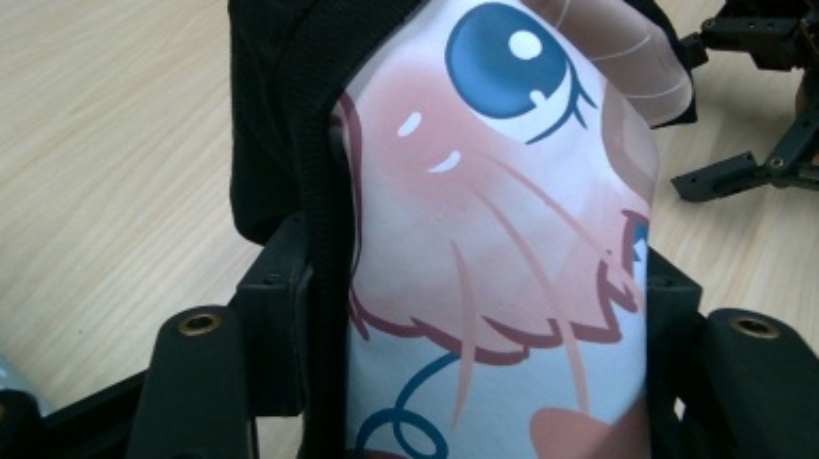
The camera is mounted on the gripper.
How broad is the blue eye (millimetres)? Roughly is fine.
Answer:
approximately 20 mm
